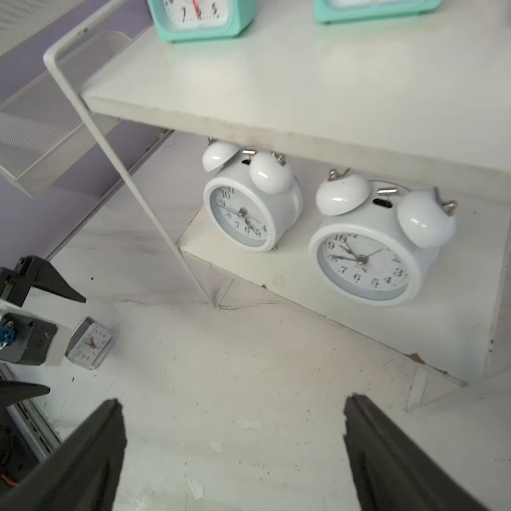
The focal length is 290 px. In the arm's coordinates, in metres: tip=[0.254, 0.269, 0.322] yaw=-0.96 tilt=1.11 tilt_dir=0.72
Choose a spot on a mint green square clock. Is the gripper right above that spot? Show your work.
Mint green square clock: pixel (188, 20)
Where the gripper would land: (292, 460)
Offset right in the image: about -0.020 m
Offset up in the image: about 0.201 m
Image right, in the arm's axes = (cos(yaw), sin(yaw)) = (cos(-0.96), sin(-0.96)) = (0.574, -0.819)
Image up, in the arm's axes = (-sin(yaw), cos(yaw)) = (0.819, 0.574)
Move = offset right * image right + offset up * image up = -0.020 * (0.574, -0.819) + 0.201 * (0.819, 0.574) = (0.153, 0.132) m
New position = tip + move = (0.254, 0.269) + (0.153, 0.132) = (0.407, 0.401) m
Length of the move = sqrt(0.153^2 + 0.132^2) = 0.202 m
Lined up (within 0.02 m)? 0.202 >= 0.02, so no
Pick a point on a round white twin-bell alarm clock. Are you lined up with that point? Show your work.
Round white twin-bell alarm clock: pixel (386, 228)
Where the gripper would land: (292, 460)
Offset right in the image: about 0.087 m
Offset up in the image: about 0.104 m
Image right, in the arm's axes = (cos(yaw), sin(yaw)) = (cos(-0.96), sin(-0.96)) = (0.574, -0.819)
Image up, in the arm's axes = (-sin(yaw), cos(yaw)) = (0.819, 0.574)
Move = offset right * image right + offset up * image up = 0.087 * (0.574, -0.819) + 0.104 * (0.819, 0.574) = (0.135, -0.012) m
New position = tip + move = (0.254, 0.269) + (0.135, -0.012) = (0.389, 0.257) m
Length of the move = sqrt(0.135^2 + (-0.012)^2) = 0.136 m
Lined up (within 0.02 m)? 0.136 >= 0.02, so no
